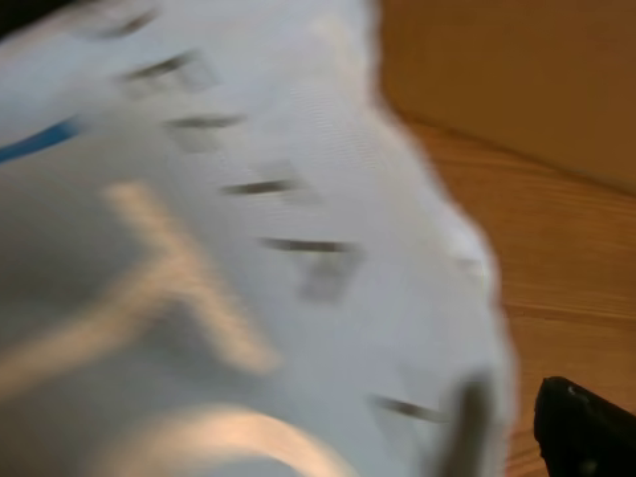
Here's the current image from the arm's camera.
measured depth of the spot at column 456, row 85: 35.4 centimetres
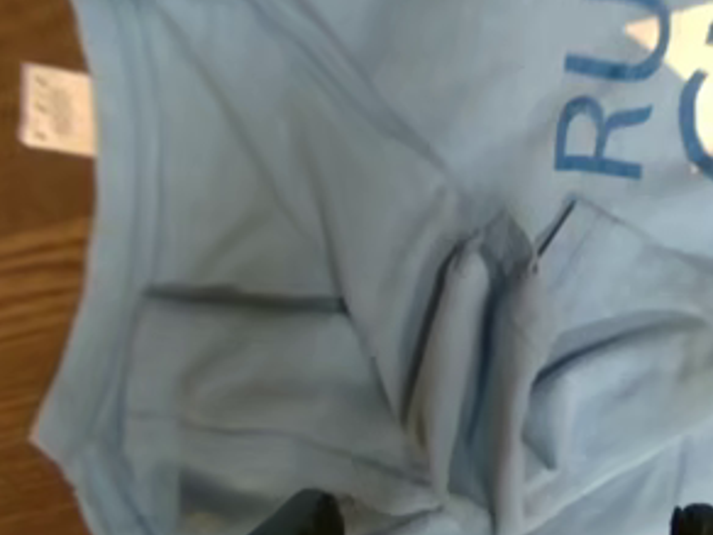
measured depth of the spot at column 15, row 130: 28.5 centimetres
